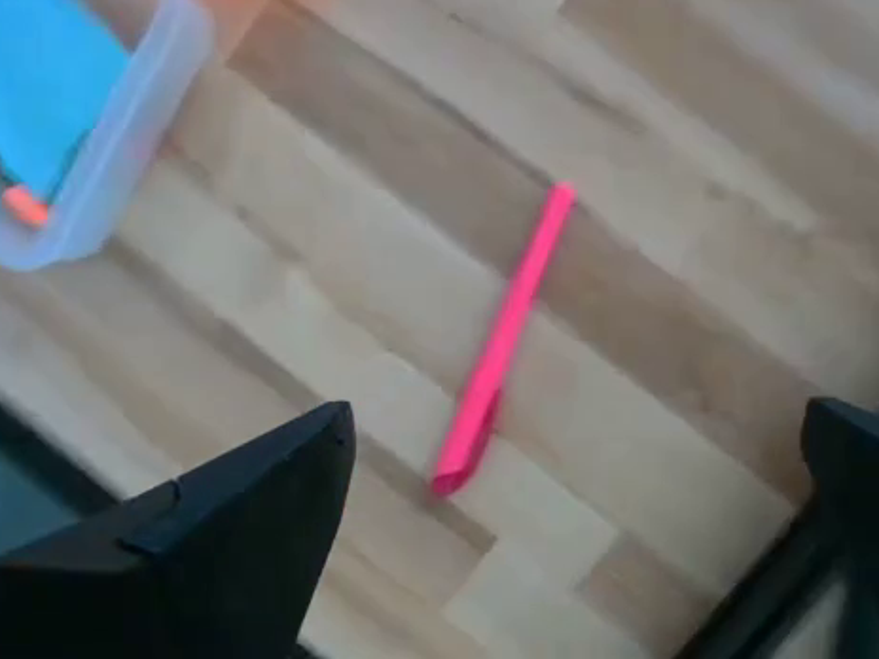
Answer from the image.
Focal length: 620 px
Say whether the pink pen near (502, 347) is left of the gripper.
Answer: Yes
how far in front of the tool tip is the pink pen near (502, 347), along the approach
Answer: 14.0 centimeters or so.
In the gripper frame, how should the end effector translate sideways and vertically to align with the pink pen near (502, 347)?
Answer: You'd move 2.2 centimeters left and 4.5 centimeters down.
